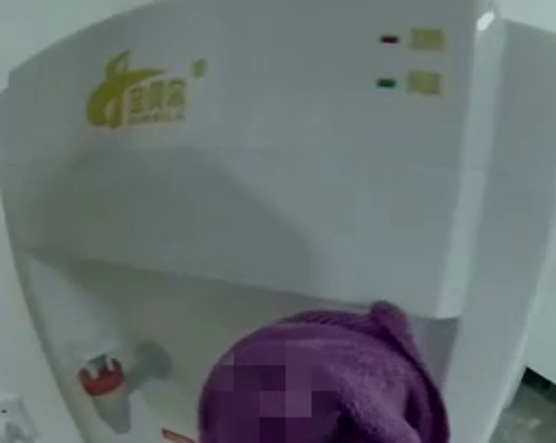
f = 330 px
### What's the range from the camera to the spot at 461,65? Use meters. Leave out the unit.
0.081

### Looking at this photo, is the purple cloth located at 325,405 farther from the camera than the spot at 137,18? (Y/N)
N

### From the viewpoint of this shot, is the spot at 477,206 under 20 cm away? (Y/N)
Y

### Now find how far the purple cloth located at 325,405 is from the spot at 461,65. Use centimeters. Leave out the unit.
10.9

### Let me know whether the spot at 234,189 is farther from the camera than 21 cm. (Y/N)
N

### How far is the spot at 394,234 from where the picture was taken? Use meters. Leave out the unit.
0.093

